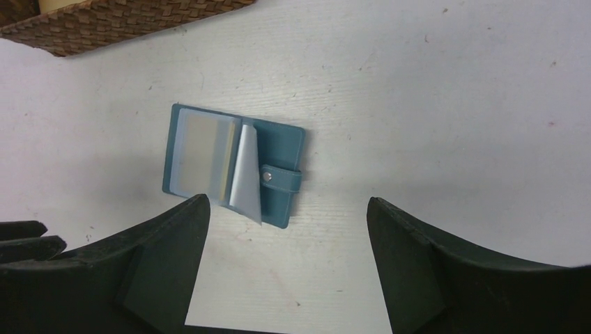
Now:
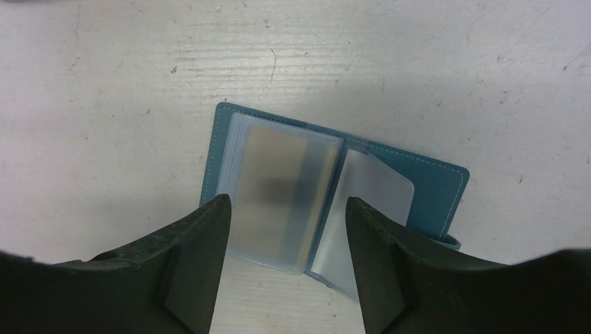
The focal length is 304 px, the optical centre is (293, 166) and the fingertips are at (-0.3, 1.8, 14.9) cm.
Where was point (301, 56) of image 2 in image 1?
[217, 74]
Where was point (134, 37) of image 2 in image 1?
[129, 72]
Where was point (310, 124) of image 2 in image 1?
[223, 112]
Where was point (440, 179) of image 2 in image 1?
[290, 135]
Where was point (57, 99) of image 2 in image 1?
[88, 109]
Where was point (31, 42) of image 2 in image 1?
[77, 79]
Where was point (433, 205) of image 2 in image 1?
[289, 151]
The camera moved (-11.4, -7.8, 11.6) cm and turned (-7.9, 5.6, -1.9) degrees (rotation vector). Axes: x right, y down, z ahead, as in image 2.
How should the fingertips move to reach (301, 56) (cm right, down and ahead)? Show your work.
Match in image 1: (217, 74)
Lens distortion: small
Corrected for the turn = (217, 74) rotated by (7.9, -5.6, 1.9) degrees = (183, 19)
Shift in x = 183 − 301 = -118 px
Pixels from centre = 183 − 293 = -110 px
Depth = (focal length × move right − pixels from centre × move ahead) / shift = (304 × (-11.4) − (-110) × 11.6) / (-118) = (-3465.6 − (-1276)) / (-118) = -2189.6 / (-118) = 18.6 cm
Right of the camera = (x − centre x) × depth / focal length = (301 − 293) × 18.6 / 304 = 0.5 cm
Down from the camera = (y − centre y) × depth / focal length = (56 − 166) × 18.6 / 304 = -6.7 cm
From the fingertips = (right, down, depth) − fingertips = (0.5, -6.7, 18.6) − (-0.3, 1.8, 14.9) = (0.8, -8.5, 3.7) cm
Between the fingers? no
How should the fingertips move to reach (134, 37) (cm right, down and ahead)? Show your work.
Match in image 1: (129, 72)
Lens distortion: small
Corrected for the turn = (129, 72) rotated by (7.9, -5.6, 1.9) degrees = (81, 9)
Shift in x = 81 − 134 = -53 px
Pixels from centre = 81 − 293 = -212 px
Depth = (focal length × move right − pixels from centre × move ahead) / shift = (304 × (-11.4) − (-212) × 11.6) / (-53) = (-3465.6 − (-2459.2)) / (-53) = -1006.4 / (-53) = 19.0 cm
Right of the camera = (x − centre x) × depth / focal length = (134 − 293) × 19.0 / 304 = -9.9 cm
Down from the camera = (y − centre y) × depth / focal length = (37 − 166) × 19.0 / 304 = -8.1 cm
From the fingertips = (right, down, depth) − fingertips = (-9.9, -8.1, 19.0) − (-0.3, 1.8, 14.9) = (-9.6, -9.9, 4.1) cm
Between the fingers? no
